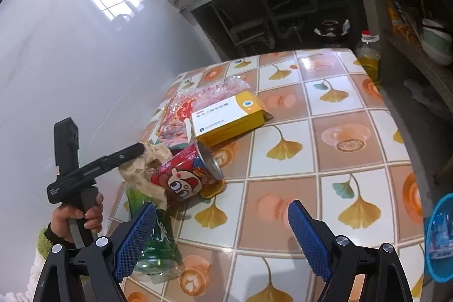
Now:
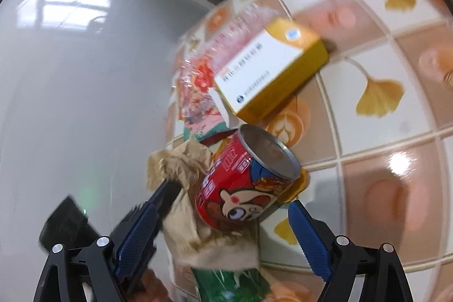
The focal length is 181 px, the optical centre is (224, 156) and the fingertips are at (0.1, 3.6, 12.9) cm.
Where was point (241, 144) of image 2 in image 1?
[195, 147]
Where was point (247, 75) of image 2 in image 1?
[211, 118]
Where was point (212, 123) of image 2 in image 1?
[178, 142]
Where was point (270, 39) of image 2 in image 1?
[234, 102]
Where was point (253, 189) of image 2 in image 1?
[191, 172]
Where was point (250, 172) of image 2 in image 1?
[193, 161]
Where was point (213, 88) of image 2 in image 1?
[188, 119]
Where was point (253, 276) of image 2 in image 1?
[171, 244]
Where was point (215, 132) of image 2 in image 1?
[178, 147]
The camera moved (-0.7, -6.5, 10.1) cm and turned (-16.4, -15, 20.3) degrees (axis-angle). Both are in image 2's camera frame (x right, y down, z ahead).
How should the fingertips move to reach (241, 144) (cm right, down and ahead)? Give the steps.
Same point in image 1: (195, 147)
Lens distortion: small
With the camera's turn undone = (195, 147) rotated by (16.4, 15, -20.3) degrees = (231, 97)
Shift in y = 97 − 144 = -47 px
Pixels from centre = 97 − 156 = -59 px
Depth = (focal length × move down − pixels from centre × move ahead) ÷ shift = (181 × (-6.5) − (-59) × 10.1) ÷ (-47) = (-1176.5 − (-595.9)) ÷ (-47) = -580.6 ÷ (-47) = 12.4 cm
Right of the camera = (x − centre x) × depth ÷ focal length = (241 − 224) × 12.4 ÷ 181 = 1.2 cm
Down from the camera = (y − centre y) × depth ÷ focal length = (144 − 156) × 12.4 ÷ 181 = -0.8 cm
Offset = (right, down, depth) − fingertips = (1.2, -0.8, 12.4) − (0.1, 3.6, 12.9) = (1.1, -4.4, -0.5) cm
If I closed now, would that point be between the fingertips? no
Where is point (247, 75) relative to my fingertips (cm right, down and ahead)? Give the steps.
Same point in image 1: (211, 118)
Lens distortion: too large to triangulate
Depth by eye ≈ 17.0 cm
Right of the camera ≈ 2.4 cm
Down from the camera ≈ -8.3 cm
Offset = (right, down, depth) − fingertips = (2.4, -8.3, 17.0) − (0.1, 3.6, 12.9) = (2.3, -11.9, 4.1) cm
If I closed now, would that point be between the fingertips? no
